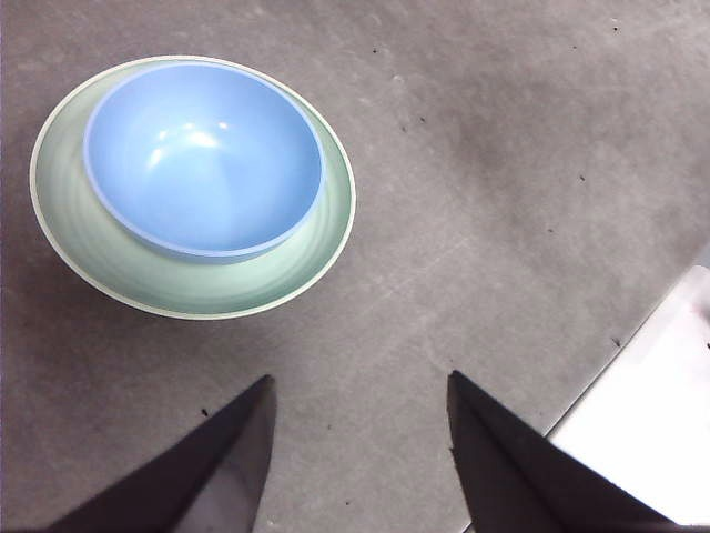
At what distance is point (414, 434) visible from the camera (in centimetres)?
32.7

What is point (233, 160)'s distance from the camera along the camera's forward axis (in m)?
0.36

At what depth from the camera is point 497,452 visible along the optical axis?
0.09 m

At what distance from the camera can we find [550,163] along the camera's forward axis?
0.47m

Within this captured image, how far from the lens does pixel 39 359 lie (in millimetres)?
279

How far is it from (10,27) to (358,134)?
0.864 ft

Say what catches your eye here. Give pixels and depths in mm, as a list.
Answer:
- bowl [203, 157]: 354 mm
- plate [178, 282]: 309 mm

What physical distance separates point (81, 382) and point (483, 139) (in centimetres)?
36.5

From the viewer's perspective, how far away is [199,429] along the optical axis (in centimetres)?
9.5

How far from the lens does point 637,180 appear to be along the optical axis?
1.650 ft

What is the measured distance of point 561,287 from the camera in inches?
16.40

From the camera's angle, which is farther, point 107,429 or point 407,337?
point 407,337

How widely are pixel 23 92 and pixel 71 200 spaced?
4.26 inches

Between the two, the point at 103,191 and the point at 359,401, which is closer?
the point at 103,191

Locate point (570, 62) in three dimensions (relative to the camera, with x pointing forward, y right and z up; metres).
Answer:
(0.550, 0.225, 0.222)

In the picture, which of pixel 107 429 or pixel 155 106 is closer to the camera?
pixel 107 429

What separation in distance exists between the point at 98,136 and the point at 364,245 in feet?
0.61

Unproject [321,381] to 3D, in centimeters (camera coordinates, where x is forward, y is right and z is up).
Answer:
(32.3, -2.7, -7.3)
